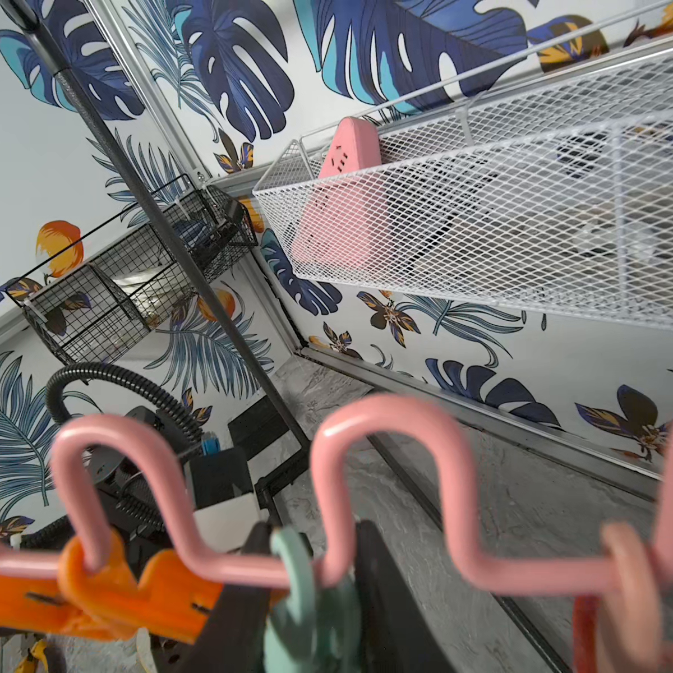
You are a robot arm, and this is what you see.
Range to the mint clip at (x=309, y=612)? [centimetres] around 7 cm
